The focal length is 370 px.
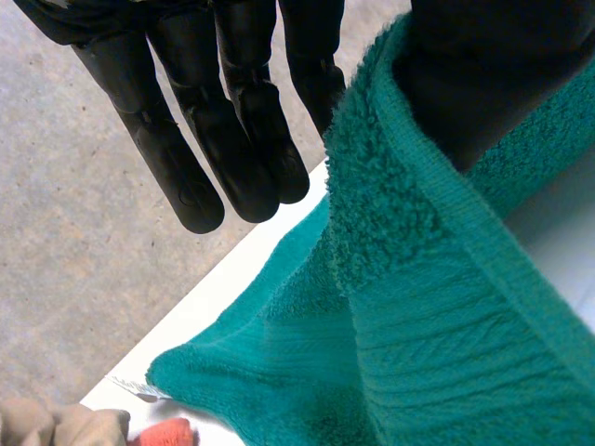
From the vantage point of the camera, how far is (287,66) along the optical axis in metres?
0.669

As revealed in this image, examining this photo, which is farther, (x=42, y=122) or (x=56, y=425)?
(x=42, y=122)

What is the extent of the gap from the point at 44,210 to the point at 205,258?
9.79 inches

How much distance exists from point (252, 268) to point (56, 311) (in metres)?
0.318

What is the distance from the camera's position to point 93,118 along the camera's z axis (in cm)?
55.4

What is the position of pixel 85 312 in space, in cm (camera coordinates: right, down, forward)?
(-32.8, 13.4, 56.0)

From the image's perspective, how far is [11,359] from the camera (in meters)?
0.525

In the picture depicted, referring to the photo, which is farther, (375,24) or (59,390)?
(375,24)

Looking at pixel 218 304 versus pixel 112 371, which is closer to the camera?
pixel 218 304

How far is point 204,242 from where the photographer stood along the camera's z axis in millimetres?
627

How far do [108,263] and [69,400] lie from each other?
217 mm

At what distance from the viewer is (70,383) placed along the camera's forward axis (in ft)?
1.821

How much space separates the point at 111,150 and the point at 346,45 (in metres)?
0.482

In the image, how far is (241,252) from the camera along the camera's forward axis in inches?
23.26

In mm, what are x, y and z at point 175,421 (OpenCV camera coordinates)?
(-83, 131, 243)

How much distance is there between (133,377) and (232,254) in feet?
0.762

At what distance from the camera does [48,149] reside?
533 millimetres

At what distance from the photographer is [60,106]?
1.759ft

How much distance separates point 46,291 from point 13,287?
42 mm

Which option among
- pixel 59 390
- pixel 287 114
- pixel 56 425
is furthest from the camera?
pixel 287 114

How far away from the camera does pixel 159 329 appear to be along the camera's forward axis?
1.858 feet

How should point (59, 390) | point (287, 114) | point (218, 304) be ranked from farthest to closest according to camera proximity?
point (287, 114), point (59, 390), point (218, 304)

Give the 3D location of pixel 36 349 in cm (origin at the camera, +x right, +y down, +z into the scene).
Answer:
(-38.8, 18.4, 53.6)
